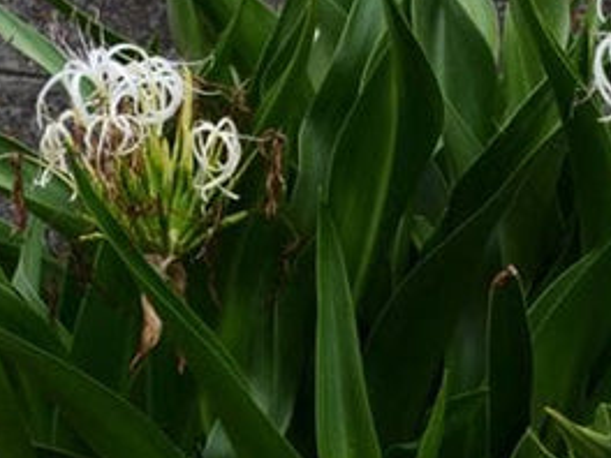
Query: I'd like the distance from the camera to the white spider lily flower at pixel 140,146.
A) 8 feet B) 4 feet C) 1 foot D) 2 feet
Result: A)
